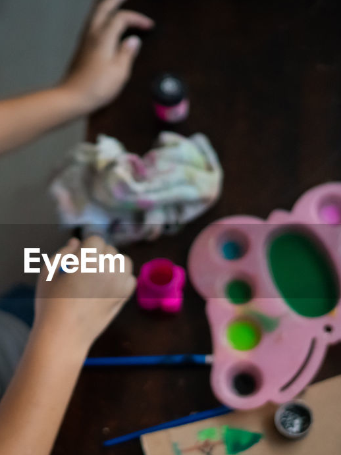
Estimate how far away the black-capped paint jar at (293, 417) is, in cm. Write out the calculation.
Edges: (293, 400), (293, 439)
Actual span parallel to the image plane: about 3.6 cm
Apparent span = 439 - 400 = 39 px
Focal length: about 720 px
Distance = focal length * actual span / apparent span = 720 * 3.6 / 39 = 66.5 cm
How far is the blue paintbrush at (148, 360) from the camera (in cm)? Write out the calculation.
Edges: (85, 360), (212, 359)
Actual span parallel to the image plane: about 12.3 cm
Apparent span = sqrt((212 - 85)^2 + (360 - 359)^2) = 127 px
Distance = focal length * actual span / apparent span = 720 * 12.3 / 127 = 69.7 cm
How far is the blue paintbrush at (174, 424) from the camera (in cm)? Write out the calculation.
Edges: (102, 443), (228, 408)
Actual span parallel to the image plane: about 12.2 cm
Apparent span = sqrt((228 - 102)^2 + (443 - 408)^2) = 131 px
Distance = focal length * actual span / apparent span = 720 * 12.2 / 131 = 67.1 cm
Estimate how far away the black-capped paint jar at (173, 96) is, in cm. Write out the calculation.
Edges: (170, 74), (170, 124)
Actual span parallel to the image plane: about 5.5 cm
Apparent span = 124 - 74 = 50 px
Distance = focal length * actual span / apparent span = 720 * 5.5 / 50 = 79.2 cm
